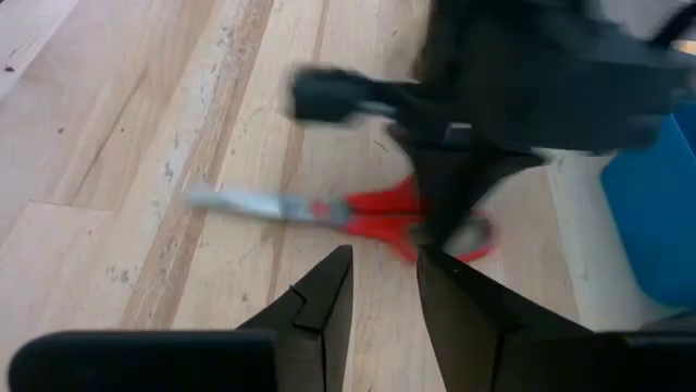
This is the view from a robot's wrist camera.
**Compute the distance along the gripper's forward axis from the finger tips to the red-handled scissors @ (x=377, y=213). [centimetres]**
10.8

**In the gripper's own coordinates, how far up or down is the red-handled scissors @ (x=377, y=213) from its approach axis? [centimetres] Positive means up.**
-3.1

